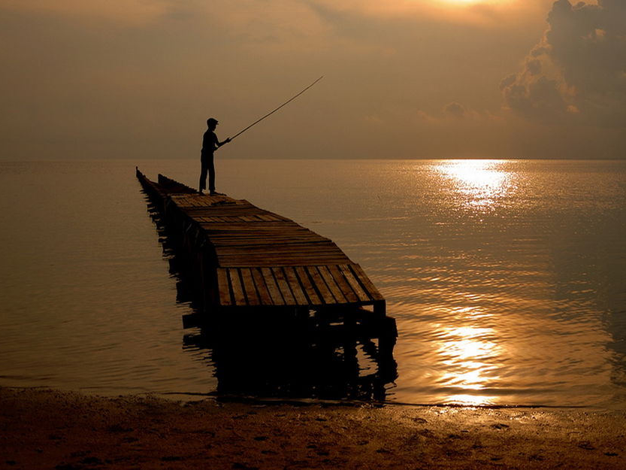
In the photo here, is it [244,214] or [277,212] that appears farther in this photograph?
[277,212]

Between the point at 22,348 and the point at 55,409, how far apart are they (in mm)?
3741

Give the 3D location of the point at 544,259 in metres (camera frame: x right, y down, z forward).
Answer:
(7.44, 0.80, 22.40)

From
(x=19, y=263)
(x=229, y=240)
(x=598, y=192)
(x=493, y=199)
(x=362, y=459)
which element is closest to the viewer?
(x=362, y=459)

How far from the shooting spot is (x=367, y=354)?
1012cm

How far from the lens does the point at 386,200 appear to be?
192 feet

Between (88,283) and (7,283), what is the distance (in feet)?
6.09

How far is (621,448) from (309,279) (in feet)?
14.9

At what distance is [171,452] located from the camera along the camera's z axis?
5939 mm

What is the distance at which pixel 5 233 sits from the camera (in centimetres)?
2953

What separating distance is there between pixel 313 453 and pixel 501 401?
3253 mm

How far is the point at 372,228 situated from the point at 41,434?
27.2 m

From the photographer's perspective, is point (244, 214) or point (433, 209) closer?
point (244, 214)

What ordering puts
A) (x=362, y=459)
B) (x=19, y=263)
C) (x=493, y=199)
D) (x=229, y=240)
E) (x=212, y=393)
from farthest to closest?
(x=493, y=199), (x=19, y=263), (x=229, y=240), (x=212, y=393), (x=362, y=459)

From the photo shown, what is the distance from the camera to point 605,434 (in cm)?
669

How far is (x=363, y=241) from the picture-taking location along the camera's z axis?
1068 inches

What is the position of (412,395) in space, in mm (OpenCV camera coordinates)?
(1200, 1929, 8404)

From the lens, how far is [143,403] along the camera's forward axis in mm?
7703

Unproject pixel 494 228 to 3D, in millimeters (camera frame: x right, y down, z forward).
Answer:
(8897, -330, 34142)

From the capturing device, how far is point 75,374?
30.8 ft

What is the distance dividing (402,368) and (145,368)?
3.50m

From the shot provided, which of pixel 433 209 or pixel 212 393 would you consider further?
pixel 433 209

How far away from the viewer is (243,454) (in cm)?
590
